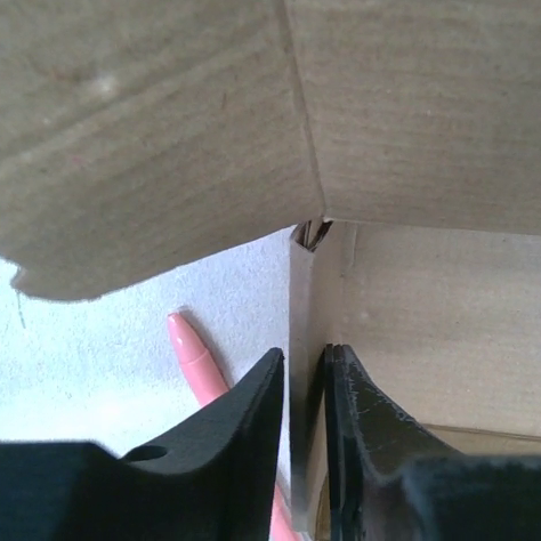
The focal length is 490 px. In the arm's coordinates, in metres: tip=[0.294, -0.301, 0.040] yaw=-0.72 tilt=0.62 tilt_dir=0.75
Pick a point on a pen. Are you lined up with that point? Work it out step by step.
Pen: at (200, 370)
Where the gripper would land if lowered straight down: (312, 350)
Gap right in the picture ~ -0.037 m
Gap up in the picture ~ -0.014 m
Picture right, in the arm's axes = (cos(yaw), sin(yaw)) = (cos(-0.72), sin(-0.72)) = (0.752, -0.659)
Picture up, in the arm's axes = (-sin(yaw), cos(yaw)) = (0.659, 0.752)
Move = gap right * picture right + gap up * picture up = -0.037 * (0.752, -0.659) + (-0.014) * (0.659, 0.752) = (-0.037, 0.014) m
Target = tip + move = (0.294, -0.301) + (-0.037, 0.014) = (0.257, -0.287) m
Length of the move = sqrt((-0.037)**2 + 0.014**2) = 0.040 m
Lined up (within 0.02 m)? 0.040 >= 0.02, so no
